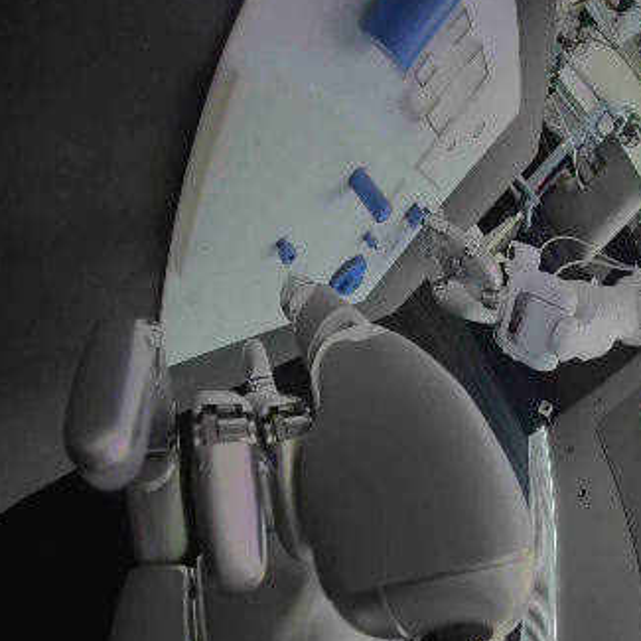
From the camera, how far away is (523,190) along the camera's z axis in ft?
3.583

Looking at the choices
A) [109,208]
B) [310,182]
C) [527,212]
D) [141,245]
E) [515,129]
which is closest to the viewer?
[109,208]

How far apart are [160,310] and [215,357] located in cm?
12.3

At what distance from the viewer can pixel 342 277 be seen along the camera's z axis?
0.338 metres

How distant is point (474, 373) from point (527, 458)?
3.744 feet

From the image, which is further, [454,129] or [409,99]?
[454,129]

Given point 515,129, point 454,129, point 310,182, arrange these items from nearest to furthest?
point 310,182 → point 454,129 → point 515,129

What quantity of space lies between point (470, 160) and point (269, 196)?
1.060 ft

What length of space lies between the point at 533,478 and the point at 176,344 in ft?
10.179

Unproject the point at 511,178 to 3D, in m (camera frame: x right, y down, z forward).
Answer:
(0.487, -0.314, 0.554)

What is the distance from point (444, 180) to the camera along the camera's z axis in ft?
1.071

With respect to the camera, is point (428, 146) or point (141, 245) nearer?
point (141, 245)

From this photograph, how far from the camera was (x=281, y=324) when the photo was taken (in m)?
0.337

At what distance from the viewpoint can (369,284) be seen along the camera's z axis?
464 mm

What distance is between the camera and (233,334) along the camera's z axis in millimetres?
275

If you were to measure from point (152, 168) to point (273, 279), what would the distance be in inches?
5.67

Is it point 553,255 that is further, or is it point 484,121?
point 553,255

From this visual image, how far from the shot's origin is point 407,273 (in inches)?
23.45

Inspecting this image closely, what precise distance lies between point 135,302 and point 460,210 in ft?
1.831

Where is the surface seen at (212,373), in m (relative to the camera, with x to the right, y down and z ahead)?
(-0.139, 0.052, 0.320)

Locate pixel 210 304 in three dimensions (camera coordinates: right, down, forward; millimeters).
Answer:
(-93, -12, 214)

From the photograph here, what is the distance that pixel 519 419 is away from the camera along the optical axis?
7.664 feet

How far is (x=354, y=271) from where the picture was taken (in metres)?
0.347
